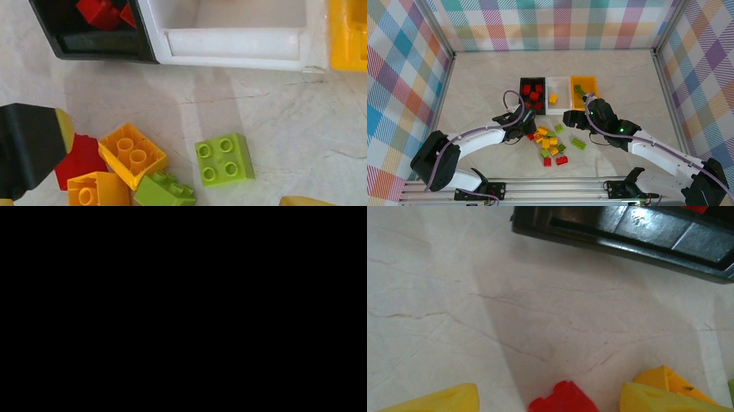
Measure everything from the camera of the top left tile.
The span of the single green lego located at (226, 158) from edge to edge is 3 cm.
